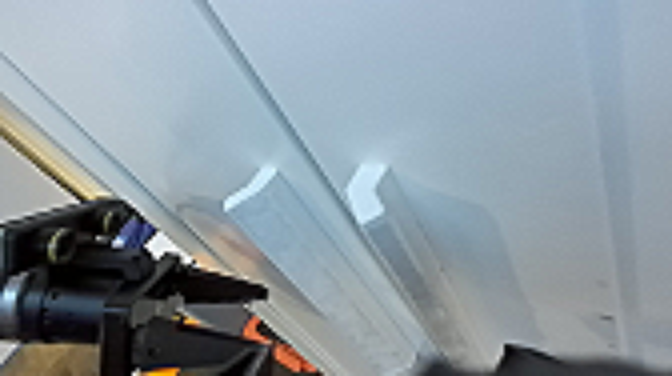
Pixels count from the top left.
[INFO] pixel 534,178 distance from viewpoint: 4.3in
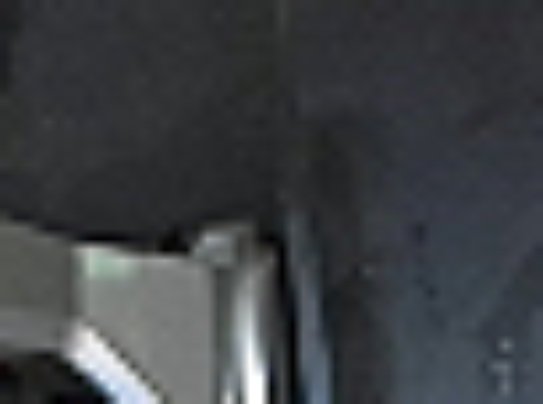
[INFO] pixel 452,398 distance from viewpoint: 15.5in
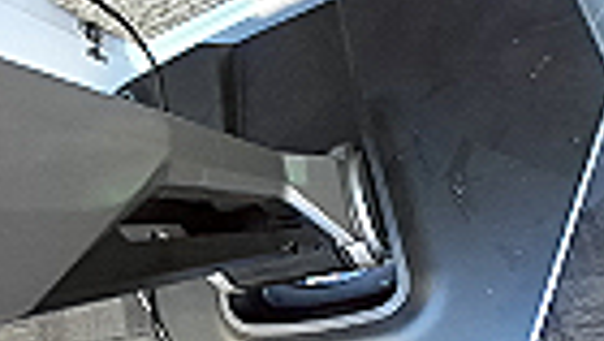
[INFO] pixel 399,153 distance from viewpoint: 16.1in
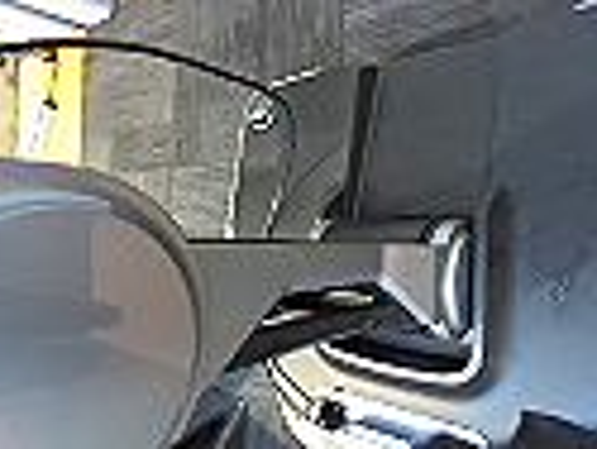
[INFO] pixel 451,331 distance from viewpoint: 16.3in
